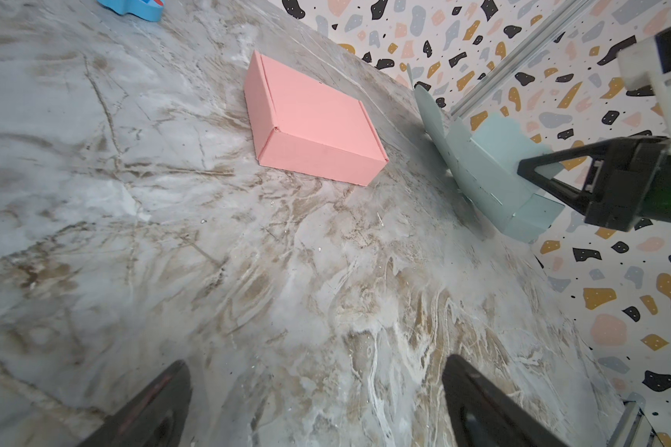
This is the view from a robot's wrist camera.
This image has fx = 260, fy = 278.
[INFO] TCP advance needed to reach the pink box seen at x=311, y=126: 209 mm
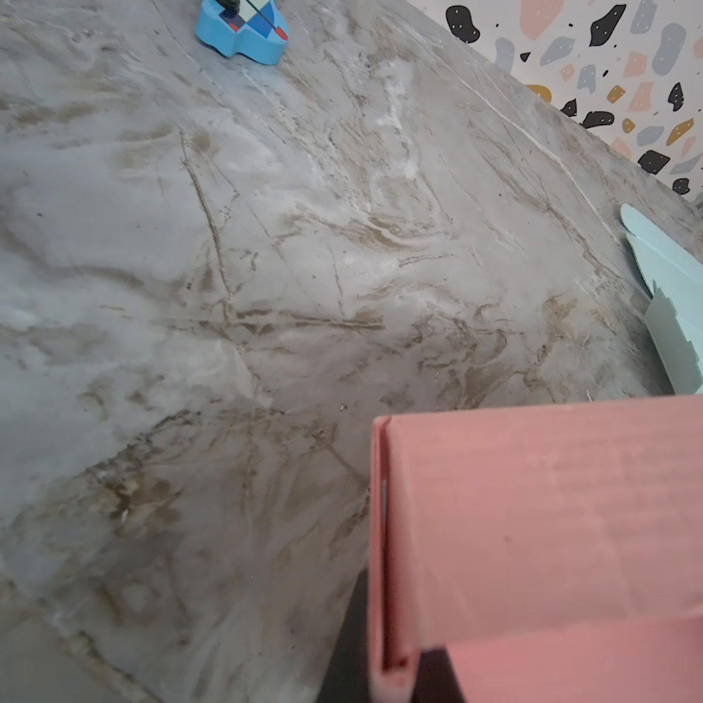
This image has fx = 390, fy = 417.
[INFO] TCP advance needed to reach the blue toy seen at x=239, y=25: 225 mm
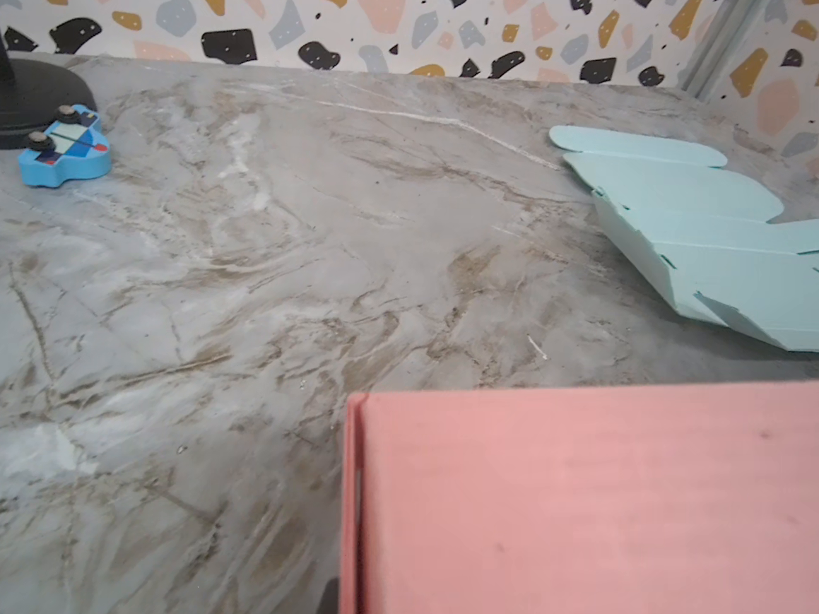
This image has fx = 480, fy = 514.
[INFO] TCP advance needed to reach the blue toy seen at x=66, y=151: 272 mm
